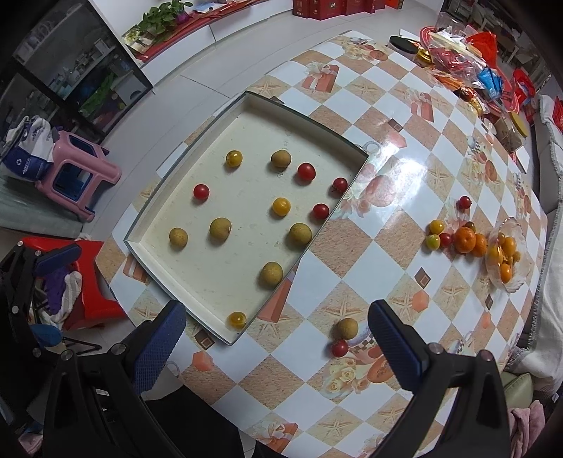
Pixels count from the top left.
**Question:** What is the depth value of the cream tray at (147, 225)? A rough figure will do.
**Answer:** 28 centimetres

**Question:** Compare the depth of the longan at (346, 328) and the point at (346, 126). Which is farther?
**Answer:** the point at (346, 126)

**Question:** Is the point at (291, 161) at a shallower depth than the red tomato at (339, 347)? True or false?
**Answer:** false

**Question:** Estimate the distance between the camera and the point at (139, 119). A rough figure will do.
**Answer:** 102 centimetres

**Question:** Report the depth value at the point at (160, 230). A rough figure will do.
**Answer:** 28 centimetres

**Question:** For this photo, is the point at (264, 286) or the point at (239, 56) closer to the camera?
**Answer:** the point at (264, 286)

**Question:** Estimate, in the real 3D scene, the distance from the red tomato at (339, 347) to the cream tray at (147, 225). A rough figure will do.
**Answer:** 31 centimetres

